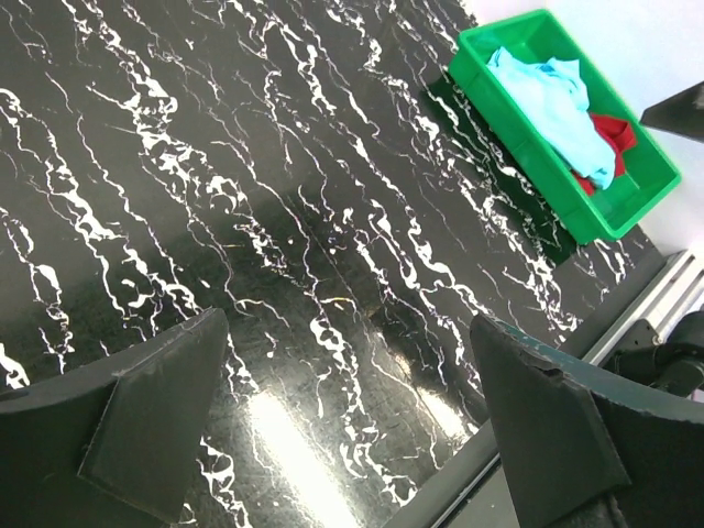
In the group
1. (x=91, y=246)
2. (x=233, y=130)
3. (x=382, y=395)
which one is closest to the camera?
(x=91, y=246)

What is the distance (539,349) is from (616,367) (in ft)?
1.788

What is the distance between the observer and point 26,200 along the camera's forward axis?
394 mm

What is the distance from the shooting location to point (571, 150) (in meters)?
0.617

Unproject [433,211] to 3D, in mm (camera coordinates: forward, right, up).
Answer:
(563, 105, 74)

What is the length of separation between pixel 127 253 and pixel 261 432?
0.213 m

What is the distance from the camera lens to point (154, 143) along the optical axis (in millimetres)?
459

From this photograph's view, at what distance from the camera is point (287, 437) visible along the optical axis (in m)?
0.403

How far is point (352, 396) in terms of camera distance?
0.439 m

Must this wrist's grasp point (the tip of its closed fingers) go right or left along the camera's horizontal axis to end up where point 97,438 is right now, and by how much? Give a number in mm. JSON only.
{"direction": "left", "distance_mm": 44}

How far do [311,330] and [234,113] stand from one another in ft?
0.899

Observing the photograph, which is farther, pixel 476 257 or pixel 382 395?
pixel 476 257

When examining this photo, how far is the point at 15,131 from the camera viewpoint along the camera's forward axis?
0.413 metres

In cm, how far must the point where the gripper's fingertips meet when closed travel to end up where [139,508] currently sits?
8.0

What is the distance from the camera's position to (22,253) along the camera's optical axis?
1.241 ft

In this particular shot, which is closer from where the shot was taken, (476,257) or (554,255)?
(476,257)

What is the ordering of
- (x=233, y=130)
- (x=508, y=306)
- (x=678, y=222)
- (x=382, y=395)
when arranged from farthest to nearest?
(x=678, y=222) > (x=508, y=306) > (x=233, y=130) > (x=382, y=395)

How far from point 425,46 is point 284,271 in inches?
18.04

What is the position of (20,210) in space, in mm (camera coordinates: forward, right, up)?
(390, -306, 53)

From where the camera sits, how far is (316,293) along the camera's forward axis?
0.464 meters

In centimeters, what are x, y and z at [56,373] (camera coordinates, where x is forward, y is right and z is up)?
(35.6, -24.9, -8.8)

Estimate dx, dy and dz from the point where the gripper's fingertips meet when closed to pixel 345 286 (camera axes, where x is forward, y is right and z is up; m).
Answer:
(0.330, -0.007, -0.001)

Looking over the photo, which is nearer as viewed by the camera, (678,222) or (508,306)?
(508,306)

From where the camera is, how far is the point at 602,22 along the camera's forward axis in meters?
0.688

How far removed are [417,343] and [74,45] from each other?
504 mm

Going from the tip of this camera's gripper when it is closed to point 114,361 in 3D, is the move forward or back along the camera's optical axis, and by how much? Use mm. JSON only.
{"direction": "back", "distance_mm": 54}

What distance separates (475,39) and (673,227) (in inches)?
18.57
